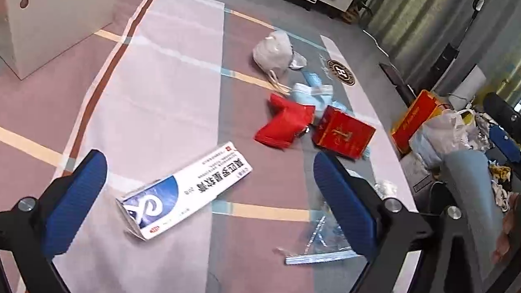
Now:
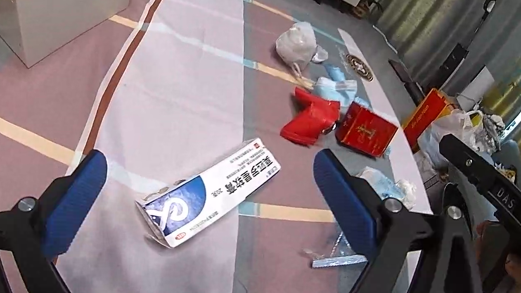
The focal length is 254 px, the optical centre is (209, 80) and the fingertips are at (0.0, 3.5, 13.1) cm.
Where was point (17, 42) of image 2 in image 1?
[10, 56]
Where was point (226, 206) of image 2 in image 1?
[197, 203]
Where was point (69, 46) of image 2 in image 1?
[57, 59]
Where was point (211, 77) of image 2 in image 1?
[188, 86]
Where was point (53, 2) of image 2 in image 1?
[43, 19]
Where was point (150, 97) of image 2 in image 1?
[130, 105]
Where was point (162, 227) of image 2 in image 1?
[137, 221]
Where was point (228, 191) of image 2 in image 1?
[199, 189]
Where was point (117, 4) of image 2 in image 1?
[102, 19]
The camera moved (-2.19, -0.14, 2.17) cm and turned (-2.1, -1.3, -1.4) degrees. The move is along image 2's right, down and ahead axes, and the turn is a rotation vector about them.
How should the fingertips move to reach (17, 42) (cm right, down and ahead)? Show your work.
In image 1: (10, 56)
Lens distortion: too large to triangulate
Depth by eye ≈ 20.6 cm
Right of the camera ≈ -19.9 cm
Down from the camera ≈ -3.9 cm
Offset = (right, down, depth) - fingertips = (-19.9, -3.9, 20.6) - (0.0, 3.5, 13.1) = (-19.9, -7.4, 7.5) cm
Between the fingers? no
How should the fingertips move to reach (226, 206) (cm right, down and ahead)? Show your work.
In image 1: (197, 203)
Lens distortion: too large to triangulate
Depth by eye ≈ 18.8 cm
Right of the camera ≈ 1.4 cm
Down from the camera ≈ 10.2 cm
Offset = (right, down, depth) - fingertips = (1.4, 10.2, 18.8) - (0.0, 3.5, 13.1) = (1.4, 6.7, 5.7) cm
Between the fingers? no
